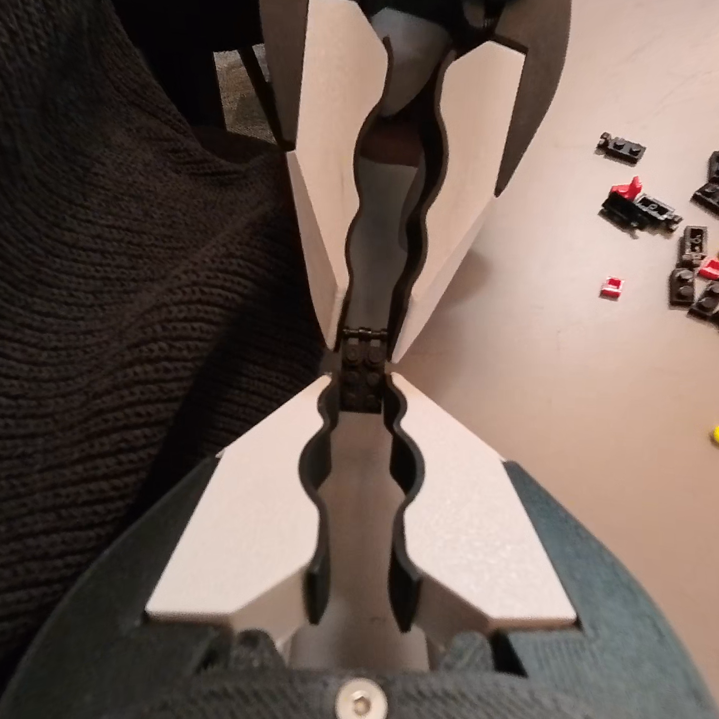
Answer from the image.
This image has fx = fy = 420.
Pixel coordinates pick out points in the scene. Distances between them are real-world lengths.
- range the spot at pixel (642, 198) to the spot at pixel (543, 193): 0.044 m
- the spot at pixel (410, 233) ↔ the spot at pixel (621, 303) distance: 0.106 m
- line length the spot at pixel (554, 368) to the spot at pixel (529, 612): 0.142 m
